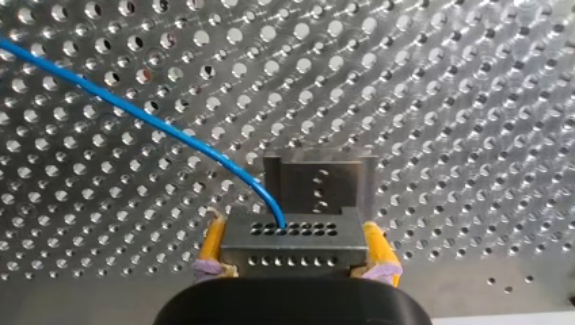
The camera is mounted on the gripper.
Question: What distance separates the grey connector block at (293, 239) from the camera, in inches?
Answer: 4.6

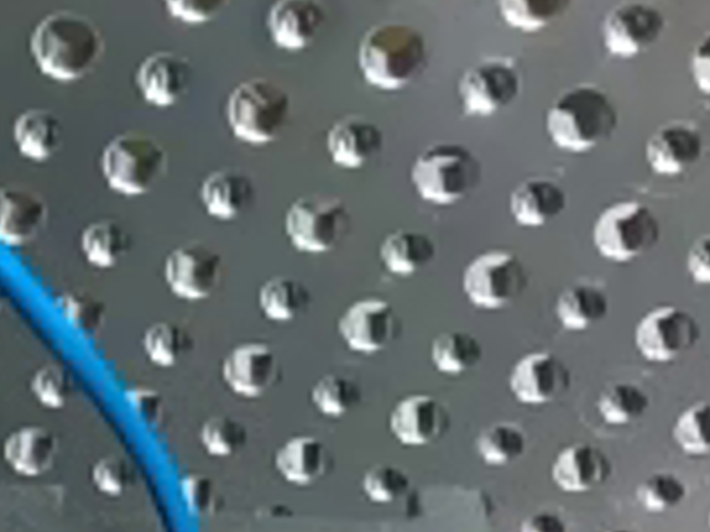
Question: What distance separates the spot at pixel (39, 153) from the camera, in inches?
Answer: 8.8

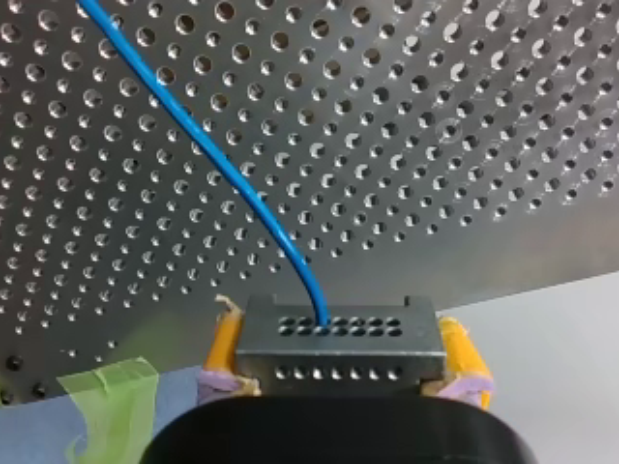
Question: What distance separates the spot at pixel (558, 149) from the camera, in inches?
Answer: 12.4

